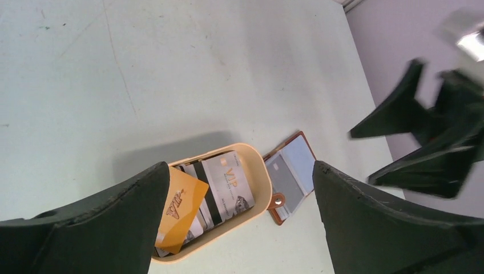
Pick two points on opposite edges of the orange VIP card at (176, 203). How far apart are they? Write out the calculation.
Real size ≈ 8.4 cm
Opposite edges: (158, 246), (189, 176)
Apparent size = √((189 − 158)² + (246 − 176)²) = 77 px
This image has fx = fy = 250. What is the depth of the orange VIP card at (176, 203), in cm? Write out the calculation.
Depth = focal length × real size / apparent size = 250 × 8.4 / 77 = 27.3 cm
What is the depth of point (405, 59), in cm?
68.2
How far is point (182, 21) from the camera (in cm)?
39.4
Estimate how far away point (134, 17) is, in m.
0.348
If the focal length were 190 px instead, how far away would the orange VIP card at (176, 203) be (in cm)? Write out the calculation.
Depth = focal length × real size / apparent size = 190 × 8.4 / 77 = 20.7 cm
